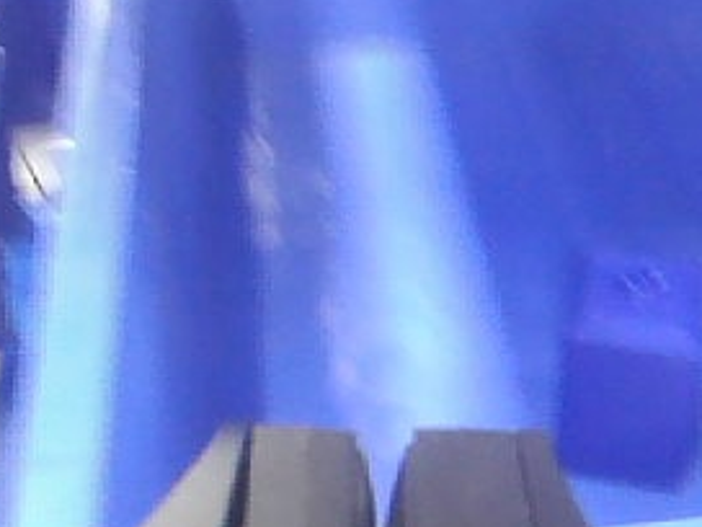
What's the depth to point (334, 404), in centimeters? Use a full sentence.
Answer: The distance from the camera to point (334, 404) is 49.1 centimeters.
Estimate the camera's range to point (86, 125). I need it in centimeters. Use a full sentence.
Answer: From the lens, point (86, 125) is about 35.3 centimeters away.
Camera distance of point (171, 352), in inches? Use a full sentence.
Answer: Relative to the camera, point (171, 352) sits at a depth of 14.3 inches.
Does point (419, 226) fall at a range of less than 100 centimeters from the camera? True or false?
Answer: true
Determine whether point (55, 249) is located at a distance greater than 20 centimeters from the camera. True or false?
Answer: true
